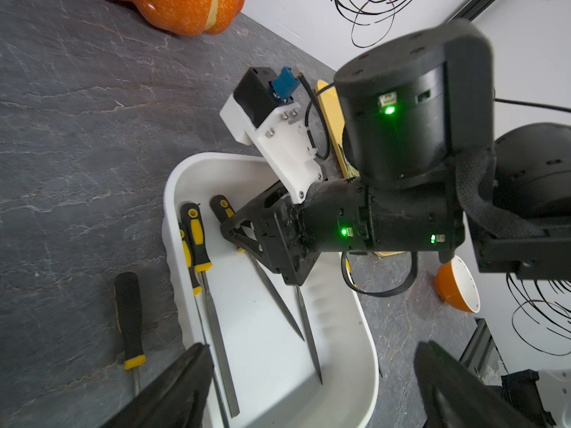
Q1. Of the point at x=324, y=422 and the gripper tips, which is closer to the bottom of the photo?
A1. The point at x=324, y=422 is nearer the bottom of the photo than the gripper tips.

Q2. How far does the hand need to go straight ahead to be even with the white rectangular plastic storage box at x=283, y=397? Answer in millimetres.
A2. 69 mm from the fingertips.

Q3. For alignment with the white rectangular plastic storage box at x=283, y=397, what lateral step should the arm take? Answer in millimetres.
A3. Best guess: 28 mm to the left.

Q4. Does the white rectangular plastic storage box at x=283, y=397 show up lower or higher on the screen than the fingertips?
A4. In the picture, the white rectangular plastic storage box at x=283, y=397 appears lower than the fingertips.

